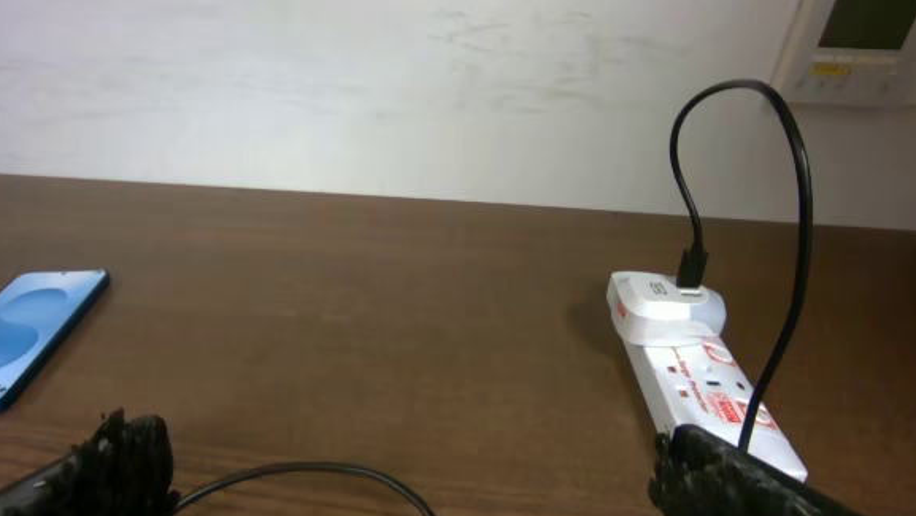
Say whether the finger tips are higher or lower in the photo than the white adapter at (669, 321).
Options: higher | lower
lower
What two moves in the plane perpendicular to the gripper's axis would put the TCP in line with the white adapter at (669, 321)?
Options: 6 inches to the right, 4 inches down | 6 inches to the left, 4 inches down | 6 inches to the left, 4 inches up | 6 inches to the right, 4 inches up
6 inches to the right, 4 inches down
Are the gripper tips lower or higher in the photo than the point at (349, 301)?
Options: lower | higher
lower
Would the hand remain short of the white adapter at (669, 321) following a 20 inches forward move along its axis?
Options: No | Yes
No
